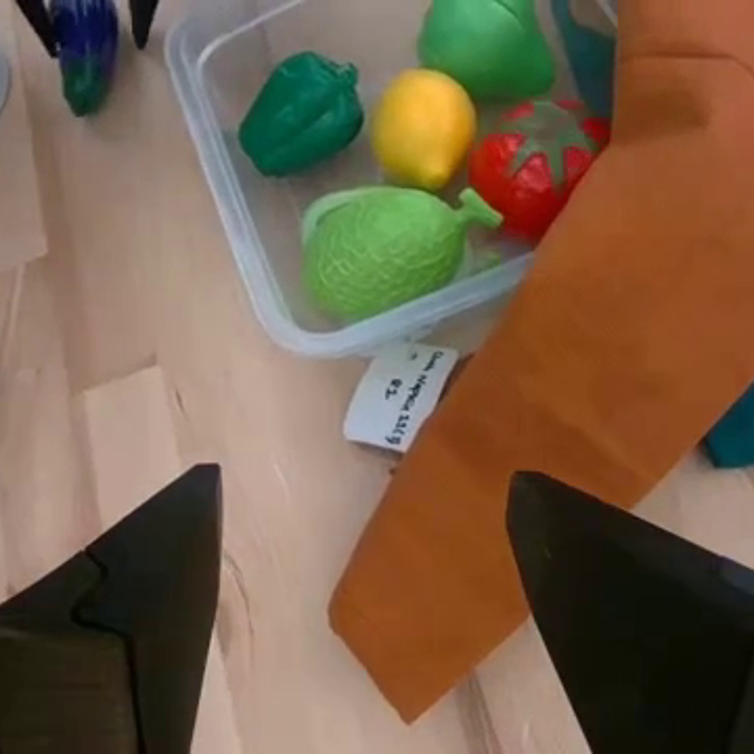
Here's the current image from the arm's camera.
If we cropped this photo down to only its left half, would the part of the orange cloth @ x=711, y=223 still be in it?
no
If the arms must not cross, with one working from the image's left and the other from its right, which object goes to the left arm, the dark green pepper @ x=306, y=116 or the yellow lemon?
the dark green pepper
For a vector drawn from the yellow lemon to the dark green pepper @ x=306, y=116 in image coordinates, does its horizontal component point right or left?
left
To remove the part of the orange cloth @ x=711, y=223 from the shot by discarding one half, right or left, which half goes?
right
